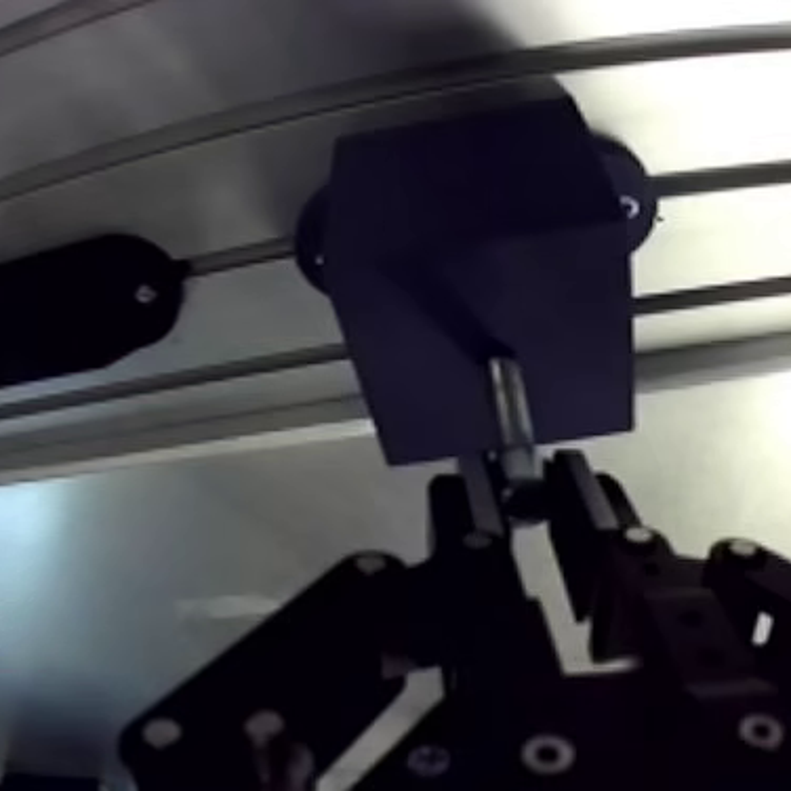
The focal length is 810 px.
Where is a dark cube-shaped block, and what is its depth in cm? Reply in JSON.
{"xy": [480, 274], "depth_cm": 19.2}
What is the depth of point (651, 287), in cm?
27.7
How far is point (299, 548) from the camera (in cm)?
38.1
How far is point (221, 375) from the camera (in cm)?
31.8
